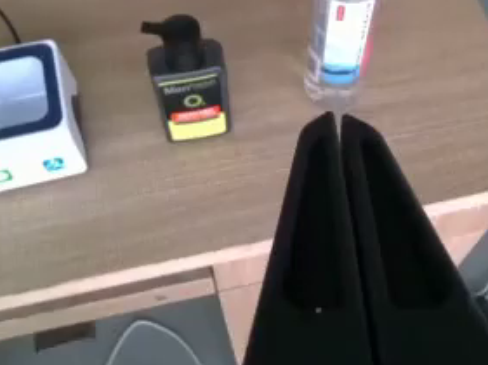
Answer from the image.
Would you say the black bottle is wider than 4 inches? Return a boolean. False
